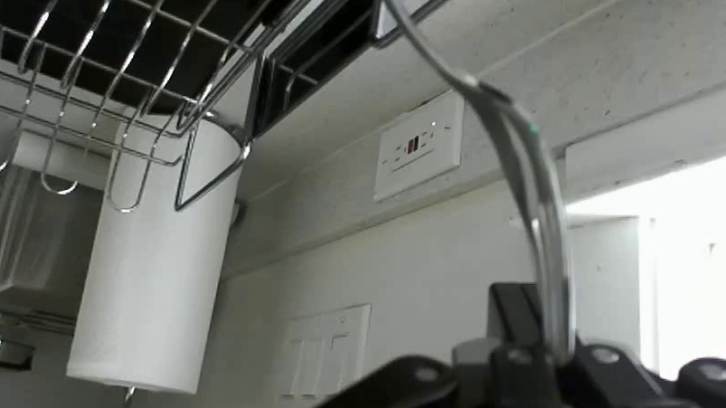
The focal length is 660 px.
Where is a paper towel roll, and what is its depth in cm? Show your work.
Position in the image: (167, 279)
Opposite edges: (94, 239), (221, 267)
Size in the image = √((221 - 94)² + (267 - 239)²) = 130 px
Physical size ≈ 12.8 cm
Depth = focal length · physical size / size in the image = 660 · 12.8 / 130 = 65.0 cm
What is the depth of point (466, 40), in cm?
55.8
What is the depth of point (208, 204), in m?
0.700
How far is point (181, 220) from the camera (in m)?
0.670
